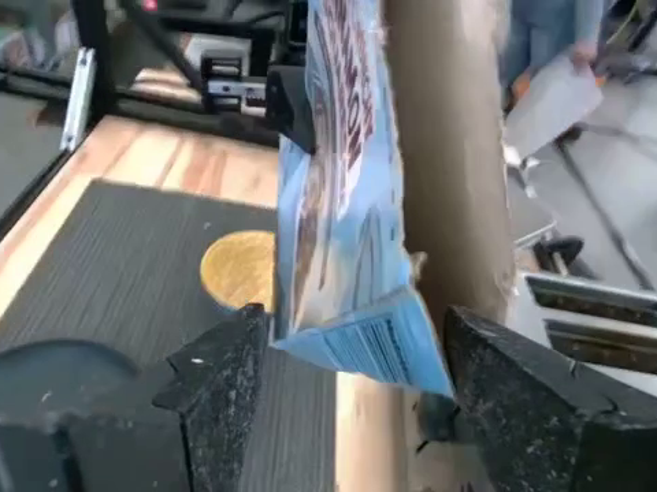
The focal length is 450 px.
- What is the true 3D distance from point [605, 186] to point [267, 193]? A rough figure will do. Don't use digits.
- two thousand seven hundred sixty-nine millimetres
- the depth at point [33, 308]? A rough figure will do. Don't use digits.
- four hundred sixty-four millimetres
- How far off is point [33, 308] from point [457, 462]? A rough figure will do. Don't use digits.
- four hundred forty-three millimetres
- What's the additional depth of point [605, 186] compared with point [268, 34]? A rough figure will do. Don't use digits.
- one thousand six hundred ninety-two millimetres
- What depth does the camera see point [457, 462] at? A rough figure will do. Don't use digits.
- three hundred twelve millimetres
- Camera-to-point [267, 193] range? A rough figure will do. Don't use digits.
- six hundred eighty-five millimetres
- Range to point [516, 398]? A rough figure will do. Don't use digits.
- seventy-six millimetres
